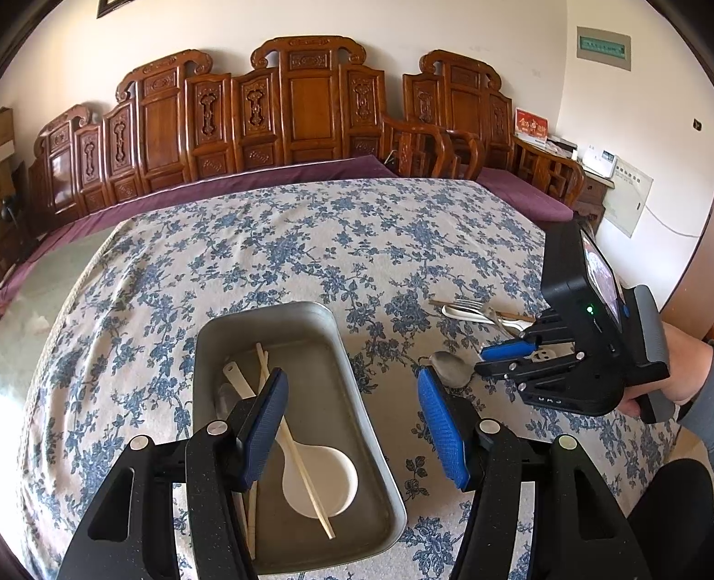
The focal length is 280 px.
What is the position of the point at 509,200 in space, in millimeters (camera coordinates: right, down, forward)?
(572, -343, 911)

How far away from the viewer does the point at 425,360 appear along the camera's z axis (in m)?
0.270

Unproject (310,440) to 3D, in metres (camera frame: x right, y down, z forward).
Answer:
(-0.037, 0.122, 0.203)

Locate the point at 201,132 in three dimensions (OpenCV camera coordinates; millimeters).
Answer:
(-688, -710, 968)

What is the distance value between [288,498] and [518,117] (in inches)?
75.65

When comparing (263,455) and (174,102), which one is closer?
(263,455)

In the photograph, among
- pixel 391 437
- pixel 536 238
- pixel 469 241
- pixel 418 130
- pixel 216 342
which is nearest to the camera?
pixel 391 437

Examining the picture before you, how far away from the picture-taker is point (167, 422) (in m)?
0.195

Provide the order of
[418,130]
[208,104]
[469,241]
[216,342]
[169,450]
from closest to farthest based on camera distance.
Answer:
[169,450], [216,342], [469,241], [418,130], [208,104]

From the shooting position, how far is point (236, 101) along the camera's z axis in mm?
951

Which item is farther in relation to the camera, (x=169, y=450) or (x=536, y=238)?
(x=536, y=238)

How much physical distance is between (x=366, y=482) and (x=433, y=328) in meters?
0.180

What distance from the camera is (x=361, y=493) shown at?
0.171 meters

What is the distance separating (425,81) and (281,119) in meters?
0.735

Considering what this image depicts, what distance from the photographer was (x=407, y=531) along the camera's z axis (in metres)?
0.146

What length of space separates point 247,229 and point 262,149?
0.845 meters

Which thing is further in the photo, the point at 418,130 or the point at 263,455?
the point at 418,130

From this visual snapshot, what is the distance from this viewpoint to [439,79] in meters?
1.092

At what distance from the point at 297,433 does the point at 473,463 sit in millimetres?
177

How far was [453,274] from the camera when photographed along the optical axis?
0.382 m

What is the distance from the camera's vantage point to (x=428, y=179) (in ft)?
2.297

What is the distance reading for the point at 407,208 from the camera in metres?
0.541

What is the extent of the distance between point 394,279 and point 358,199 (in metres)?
0.265
